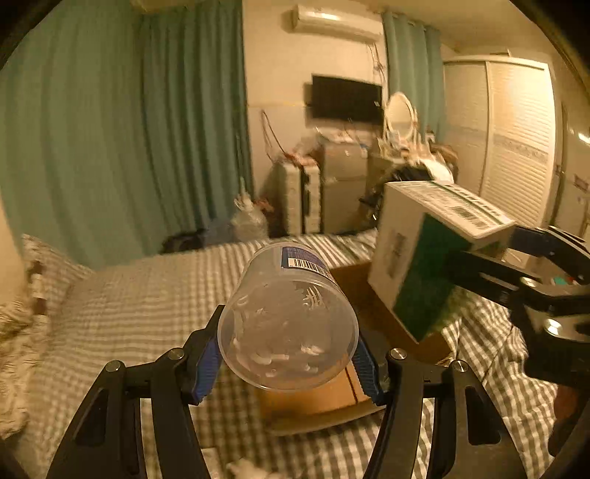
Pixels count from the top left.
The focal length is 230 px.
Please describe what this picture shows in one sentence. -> Black gripper fingers hold a clear container above a bed with a checked cover in a bedroom, while another black mechanism at the right holds a white and green box.
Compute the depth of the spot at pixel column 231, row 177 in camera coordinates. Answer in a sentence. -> It's 2.00 m away.
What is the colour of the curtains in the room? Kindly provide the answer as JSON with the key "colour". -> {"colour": "teal"}
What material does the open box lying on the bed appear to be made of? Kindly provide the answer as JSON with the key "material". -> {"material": "cardboard"}
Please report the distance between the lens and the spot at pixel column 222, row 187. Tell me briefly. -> Maybe 2.03 m.
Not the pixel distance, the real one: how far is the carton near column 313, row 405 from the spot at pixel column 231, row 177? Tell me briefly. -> Around 2.05 m.
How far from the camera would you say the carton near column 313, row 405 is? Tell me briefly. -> Depth: 0.24 m.
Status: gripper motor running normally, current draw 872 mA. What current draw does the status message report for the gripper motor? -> The reported current draw is 872 mA.
